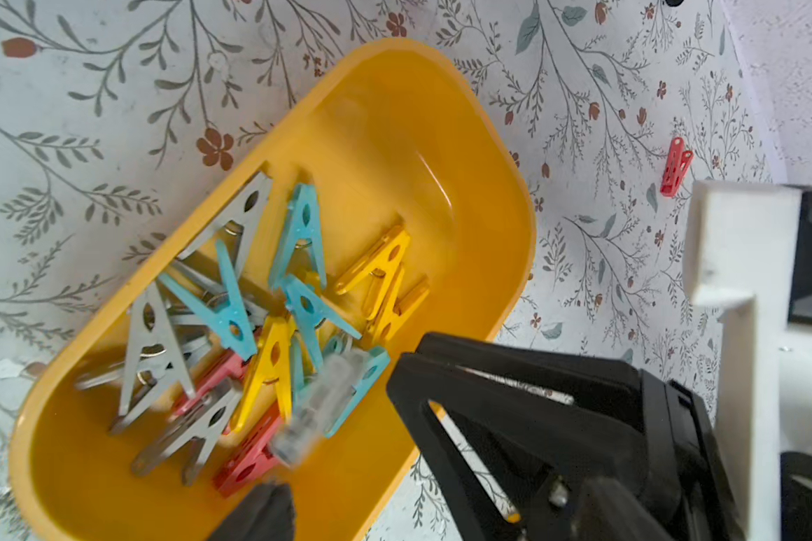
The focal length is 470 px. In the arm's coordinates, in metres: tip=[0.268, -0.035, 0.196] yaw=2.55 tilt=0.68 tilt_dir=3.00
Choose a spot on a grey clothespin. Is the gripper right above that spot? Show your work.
Grey clothespin: pixel (202, 424)
Where the gripper would land: (242, 297)
Error right in the picture ≈ -0.021 m
Error up in the picture ≈ -0.056 m
Picture right, in the arm's axes = (cos(yaw), sin(yaw)) = (cos(2.55), sin(2.55)) = (-0.830, 0.558)
Picture up, in the arm's axes = (-sin(yaw), cos(yaw)) = (-0.558, -0.830)
Move = error right * picture right + error up * picture up = -0.021 * (-0.830, 0.558) + (-0.056) * (-0.558, -0.830) = (0.049, 0.035) m
Target = tip + move = (0.268, -0.035) + (0.049, 0.035) = (0.317, 0.000) m
Length of the move = sqrt(0.049^2 + 0.035^2) = 0.060 m
Lined up (within 0.02 m)? 0.060 >= 0.02, so no
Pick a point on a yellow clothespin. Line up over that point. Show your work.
Yellow clothespin: pixel (379, 264)
Where the gripper would land: (242, 297)
Error right in the picture ≈ 0.080 m
Error up in the picture ≈ 0.002 m
Picture right, in the arm's axes = (cos(yaw), sin(yaw)) = (cos(2.55), sin(2.55)) = (-0.830, 0.558)
Picture up, in the arm's axes = (-sin(yaw), cos(yaw)) = (-0.558, -0.830)
Move = error right * picture right + error up * picture up = 0.080 * (-0.830, 0.558) + 0.002 * (-0.558, -0.830) = (-0.068, 0.043) m
Target = tip + move = (0.268, -0.035) + (-0.068, 0.043) = (0.200, 0.008) m
Length of the move = sqrt((-0.068)^2 + 0.043^2) = 0.080 m
Lined up before the move (within 0.02 m)? 0.080 >= 0.02, so no
